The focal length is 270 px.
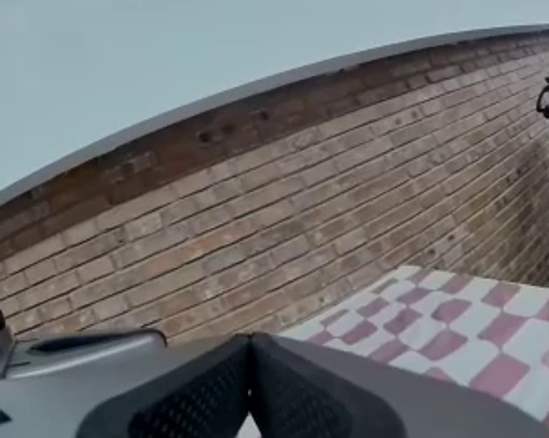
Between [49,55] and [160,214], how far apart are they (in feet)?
1.84

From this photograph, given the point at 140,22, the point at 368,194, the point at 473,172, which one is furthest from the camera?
the point at 473,172

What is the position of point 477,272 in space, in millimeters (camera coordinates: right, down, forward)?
(791, 216, 939)

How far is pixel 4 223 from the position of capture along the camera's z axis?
2.070 feet

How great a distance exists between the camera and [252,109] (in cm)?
79.3

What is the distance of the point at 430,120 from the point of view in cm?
92.1

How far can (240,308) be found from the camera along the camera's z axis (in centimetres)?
76.5

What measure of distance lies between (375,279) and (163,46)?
36.35 inches

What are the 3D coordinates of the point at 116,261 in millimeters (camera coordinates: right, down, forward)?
(-444, 125, 704)

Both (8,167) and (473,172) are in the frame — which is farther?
(473,172)

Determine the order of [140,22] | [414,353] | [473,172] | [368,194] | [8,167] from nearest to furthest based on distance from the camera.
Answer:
[414,353] < [8,167] < [140,22] < [368,194] < [473,172]

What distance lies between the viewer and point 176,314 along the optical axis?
73.1 cm

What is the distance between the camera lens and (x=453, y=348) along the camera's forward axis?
1.378 ft

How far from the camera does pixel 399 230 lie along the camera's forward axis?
872 millimetres

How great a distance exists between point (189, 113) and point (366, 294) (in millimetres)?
719

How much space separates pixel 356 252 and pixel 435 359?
0.44 m

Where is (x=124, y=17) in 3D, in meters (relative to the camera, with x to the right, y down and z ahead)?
(-0.415, -0.561, 0.586)

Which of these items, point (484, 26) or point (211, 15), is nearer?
point (211, 15)

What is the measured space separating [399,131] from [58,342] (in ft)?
3.36

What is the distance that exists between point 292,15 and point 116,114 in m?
0.57

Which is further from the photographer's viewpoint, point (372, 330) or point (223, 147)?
point (223, 147)

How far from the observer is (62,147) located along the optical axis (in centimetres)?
55.7

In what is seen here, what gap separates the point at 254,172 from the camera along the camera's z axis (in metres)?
0.79
